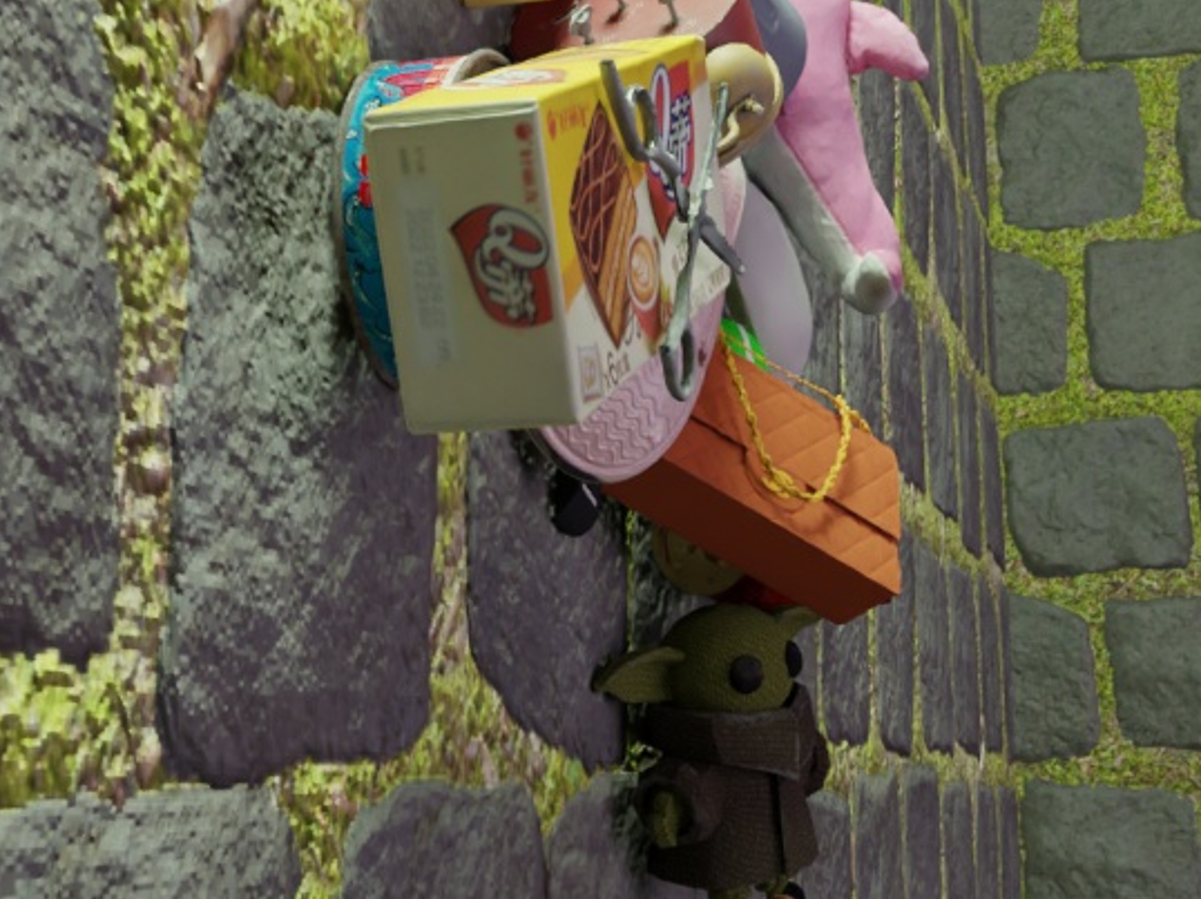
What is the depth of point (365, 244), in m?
0.768
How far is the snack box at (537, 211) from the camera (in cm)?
75.6
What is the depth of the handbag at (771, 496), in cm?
105.1
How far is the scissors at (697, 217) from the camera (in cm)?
75.7
